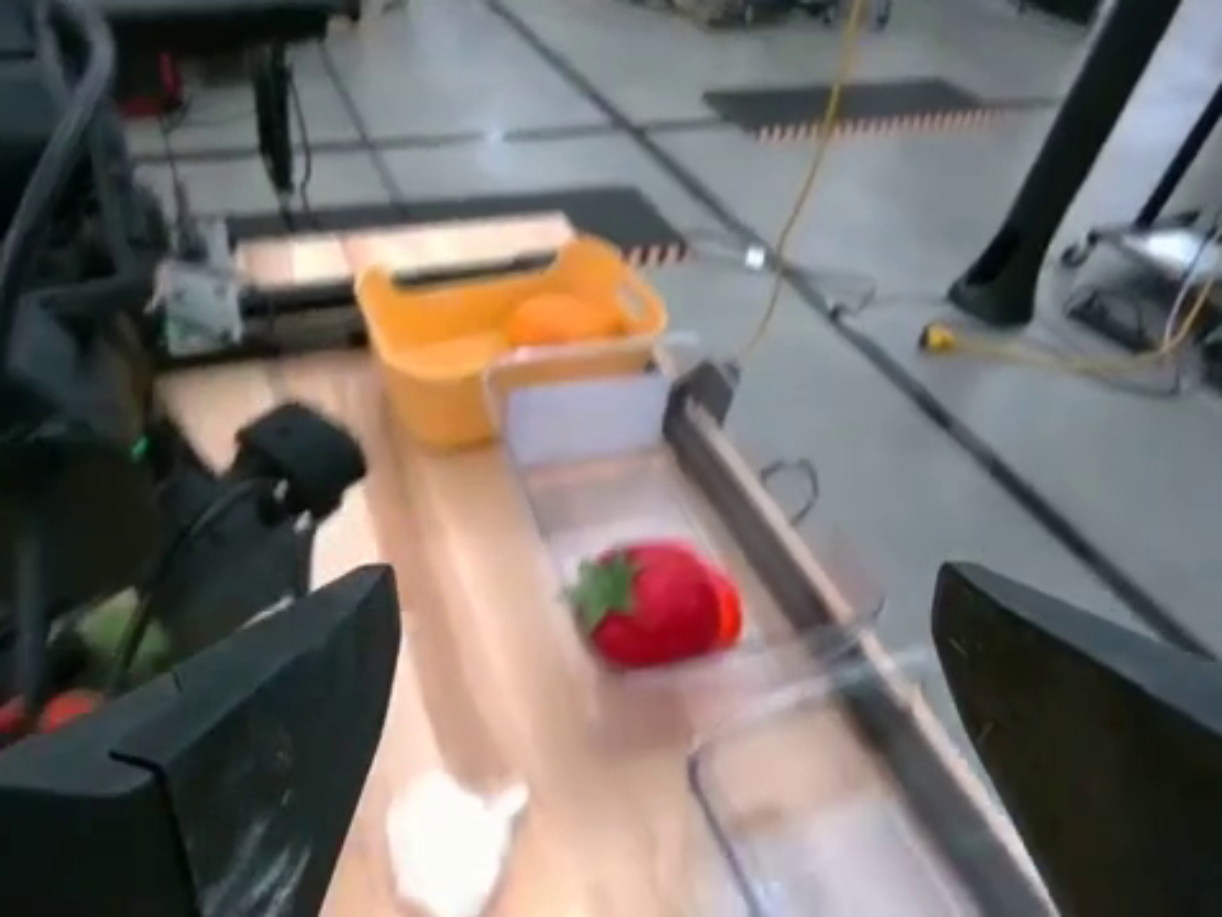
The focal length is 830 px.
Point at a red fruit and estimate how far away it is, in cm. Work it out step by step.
Position in the image: (645, 597)
Endpoints: (582, 621), (716, 588)
Size in pixels = √((716 − 582)² + (621 − 588)²) = 138 px
Actual size ≈ 6.3 cm
Depth = focal length × actual size / size in pixels = 830 × 6.3 / 138 = 37.9 cm
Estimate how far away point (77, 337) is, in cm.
24.8
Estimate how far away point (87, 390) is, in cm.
23.3
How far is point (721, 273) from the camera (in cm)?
251.4
